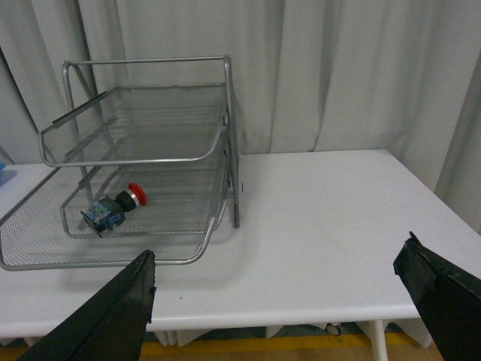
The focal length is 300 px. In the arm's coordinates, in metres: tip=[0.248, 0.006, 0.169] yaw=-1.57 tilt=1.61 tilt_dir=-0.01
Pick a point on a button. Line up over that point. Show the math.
Button: pixel (115, 208)
Spot straight below the gripper: below the picture
Offset right in the picture ~ -0.169 m
Offset up in the picture ~ 0.239 m
Picture right, in the arm's axes = (cos(yaw), sin(yaw)) = (cos(-1.57), sin(-1.57)) = (0.001, -1.000)
Picture up, in the arm's axes = (-sin(yaw), cos(yaw)) = (1.000, 0.001)
Move = offset right * picture right + offset up * picture up = -0.169 * (0.001, -1.000) + 0.239 * (1.000, 0.001) = (0.239, 0.169) m
Target = tip + move = (0.248, 0.006) + (0.239, 0.169) = (0.487, 0.175) m
Length of the move = sqrt(0.239**2 + 0.169**2) = 0.293 m
Lined up already (within 0.02 m)? 0.293 >= 0.02, so no
